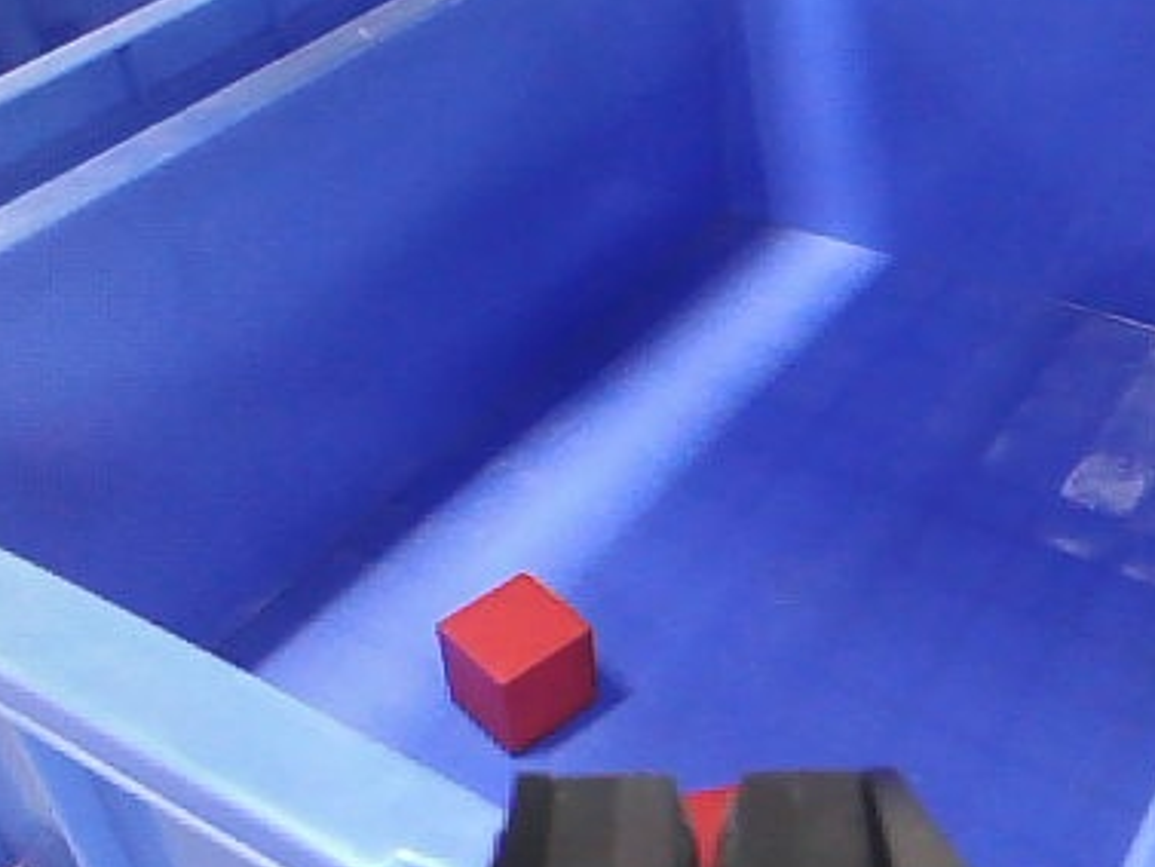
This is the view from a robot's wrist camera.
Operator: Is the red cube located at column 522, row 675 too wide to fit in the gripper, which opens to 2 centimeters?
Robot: Yes
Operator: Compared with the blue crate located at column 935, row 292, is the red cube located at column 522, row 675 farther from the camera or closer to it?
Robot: Closer
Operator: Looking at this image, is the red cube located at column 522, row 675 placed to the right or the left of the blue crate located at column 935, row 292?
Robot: Left
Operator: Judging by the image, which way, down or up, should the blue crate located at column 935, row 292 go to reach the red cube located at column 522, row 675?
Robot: Down
